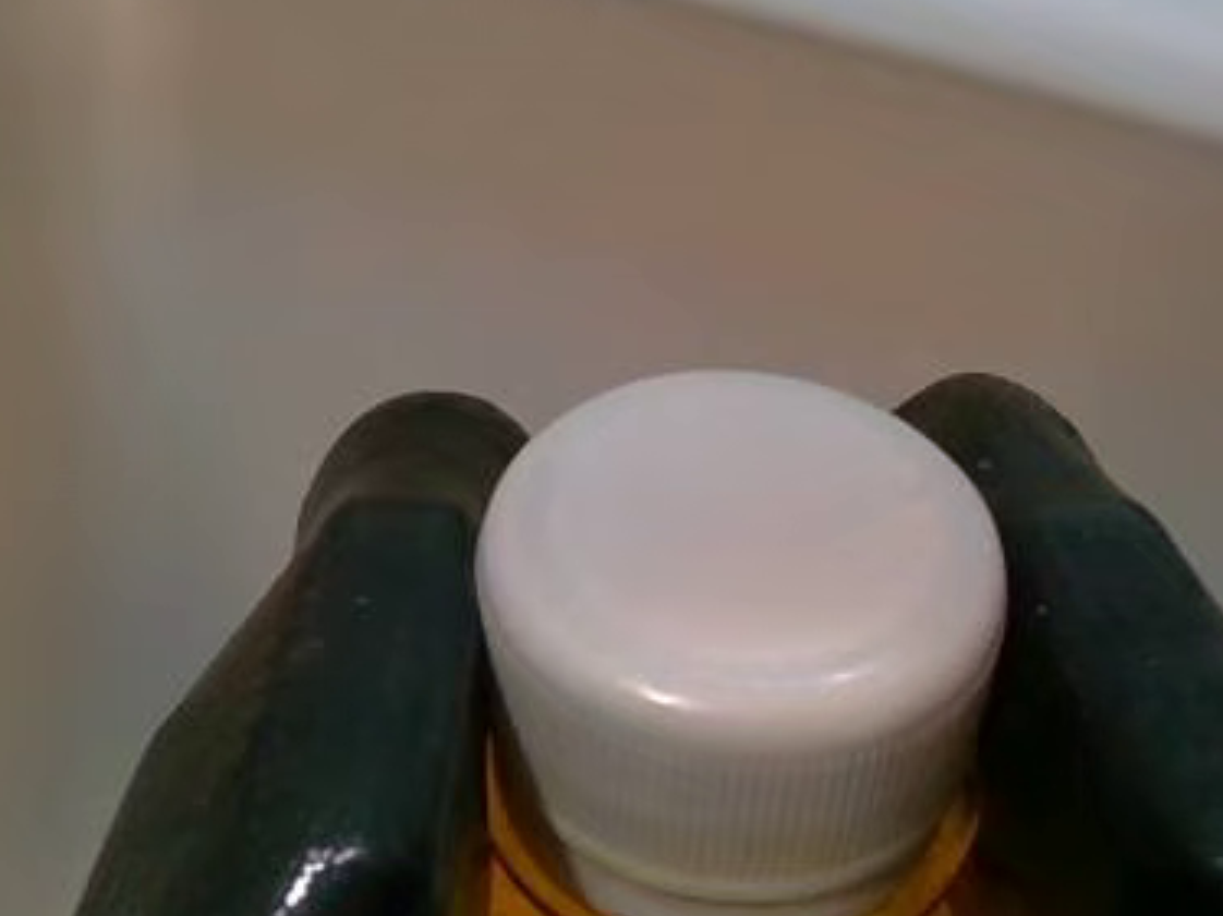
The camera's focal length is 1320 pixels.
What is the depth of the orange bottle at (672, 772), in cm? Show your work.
Real size ≈ 2.4 cm
Edge pixels: (498, 772), (966, 772)
Size in the image = 966 - 498 = 468 px
Distance = focal length × real size / size in the image = 1320 × 2.4 / 468 = 6.8 cm
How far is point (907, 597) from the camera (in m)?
0.066
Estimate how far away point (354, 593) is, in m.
0.066
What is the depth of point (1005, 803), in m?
0.069
